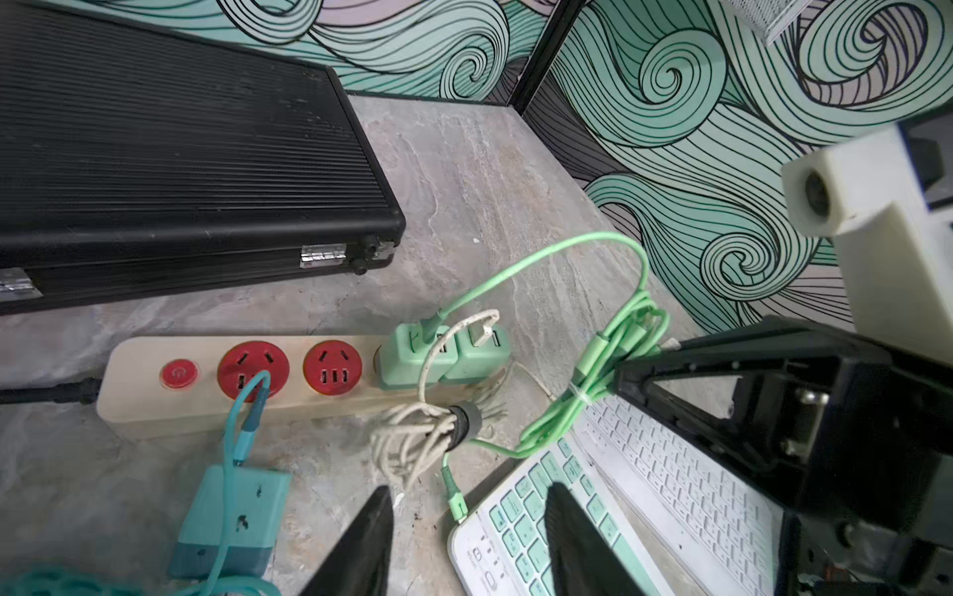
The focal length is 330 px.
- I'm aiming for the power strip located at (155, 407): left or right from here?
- Left!
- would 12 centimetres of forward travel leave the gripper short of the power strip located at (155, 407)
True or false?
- False.
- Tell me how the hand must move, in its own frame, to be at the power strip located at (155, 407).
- Left: 16.5 centimetres / down: 3.6 centimetres / forward: 7.1 centimetres.
